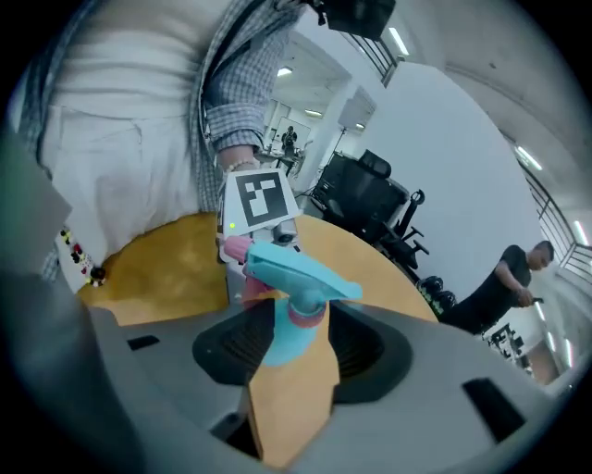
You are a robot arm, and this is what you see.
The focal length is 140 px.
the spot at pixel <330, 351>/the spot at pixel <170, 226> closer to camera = the spot at pixel <330, 351>
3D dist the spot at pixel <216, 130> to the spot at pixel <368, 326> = 274 millimeters
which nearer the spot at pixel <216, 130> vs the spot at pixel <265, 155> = the spot at pixel <216, 130>
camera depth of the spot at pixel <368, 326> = 54 millimeters
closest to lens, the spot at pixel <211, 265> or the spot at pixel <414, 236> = the spot at pixel <211, 265>
